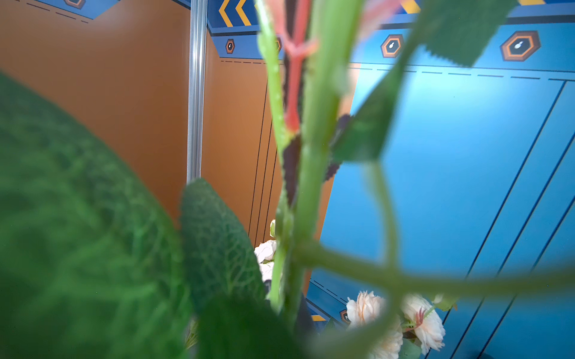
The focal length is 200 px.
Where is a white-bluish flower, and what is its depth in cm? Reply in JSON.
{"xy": [430, 331], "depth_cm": 25.2}
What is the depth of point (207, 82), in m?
0.79
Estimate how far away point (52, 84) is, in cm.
50.5
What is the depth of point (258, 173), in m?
0.71
